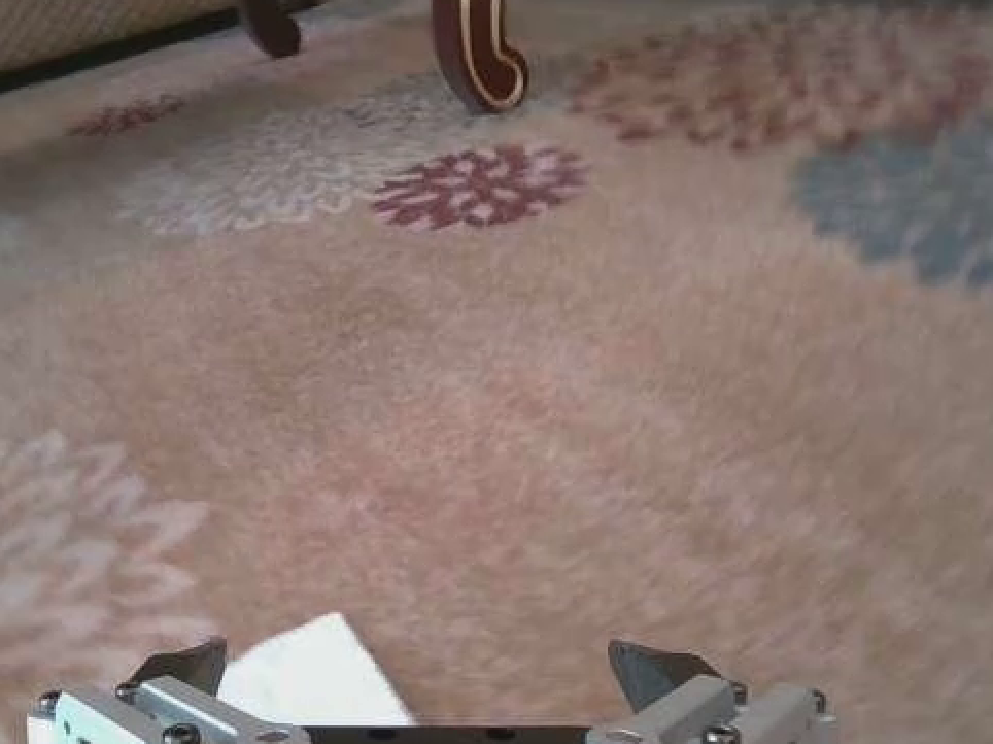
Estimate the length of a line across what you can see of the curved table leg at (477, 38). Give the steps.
True size ~ 7.7 cm
Edges: (437, 48), (503, 32)
Size in pixels = sqrt((503 - 437)**2 + (48 - 32)**2) = 68 px
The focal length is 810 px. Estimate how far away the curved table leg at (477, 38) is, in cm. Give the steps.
Distance = focal length * true size / size in pixels = 810 * 7.7 / 68 = 91.7 cm
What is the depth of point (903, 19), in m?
0.962
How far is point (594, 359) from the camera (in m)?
0.510
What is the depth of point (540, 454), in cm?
44.5
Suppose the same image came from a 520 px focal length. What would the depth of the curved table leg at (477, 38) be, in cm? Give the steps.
Distance = focal length * true size / size in pixels = 520 * 7.7 / 68 = 58.9 cm
